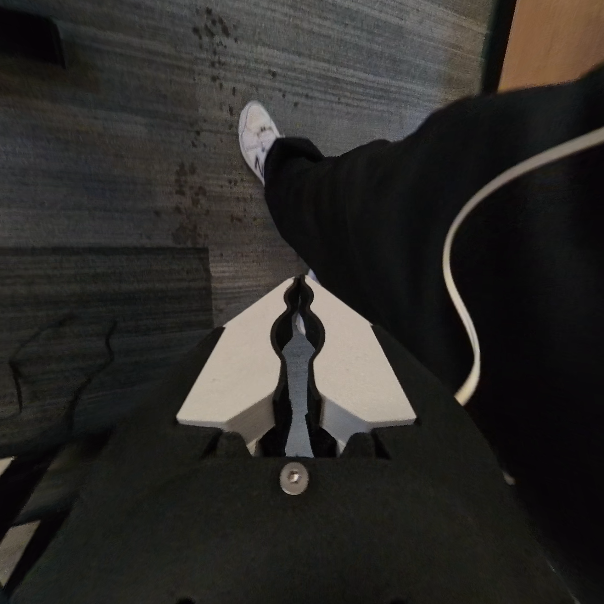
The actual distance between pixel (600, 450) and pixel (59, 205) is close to 93 centimetres.
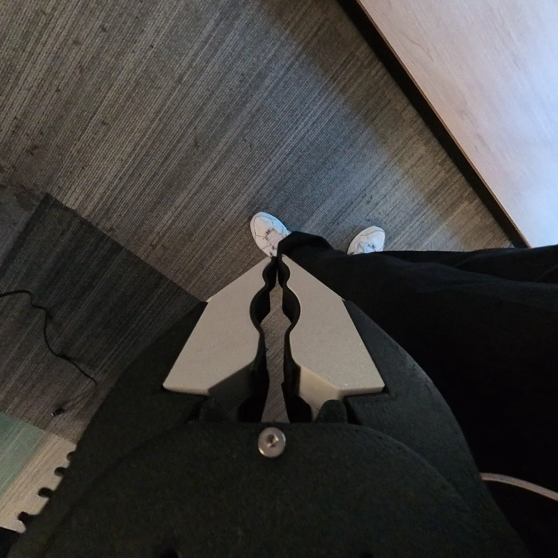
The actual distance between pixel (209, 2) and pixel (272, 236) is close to 64 centimetres.
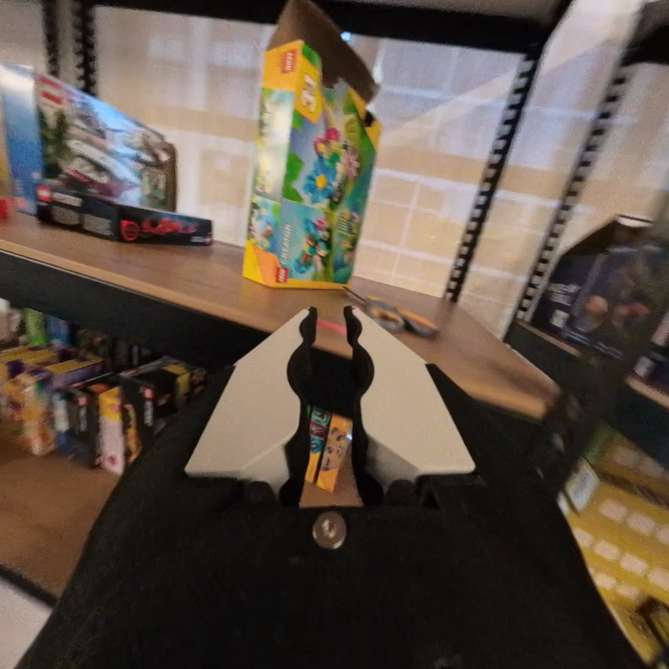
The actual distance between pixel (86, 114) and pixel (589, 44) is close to 99 centimetres.
